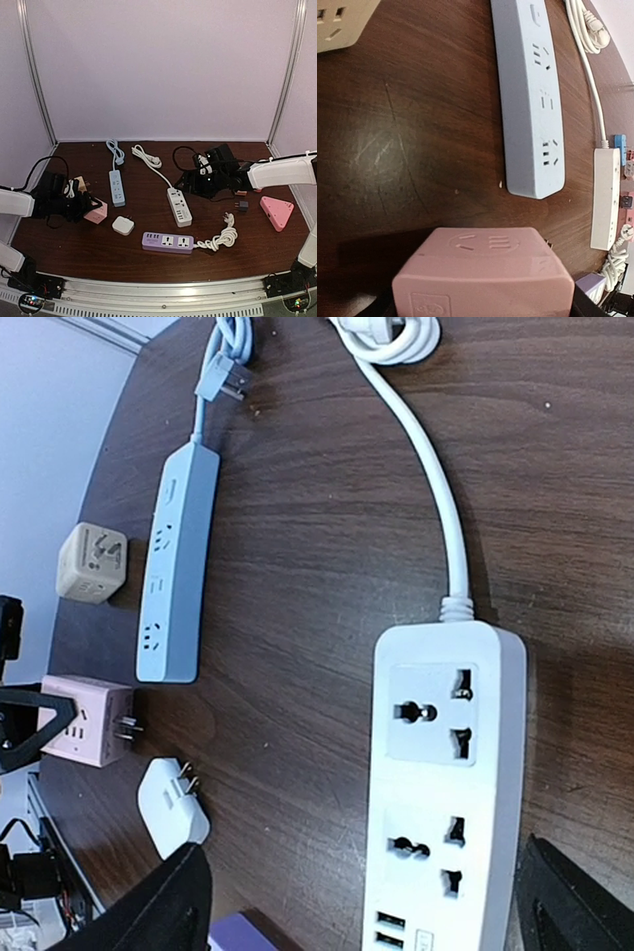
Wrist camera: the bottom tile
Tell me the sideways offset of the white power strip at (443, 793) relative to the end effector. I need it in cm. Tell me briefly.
Approximately 2.6 cm right.
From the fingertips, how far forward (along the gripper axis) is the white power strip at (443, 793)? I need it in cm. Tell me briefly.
Still 4.3 cm.
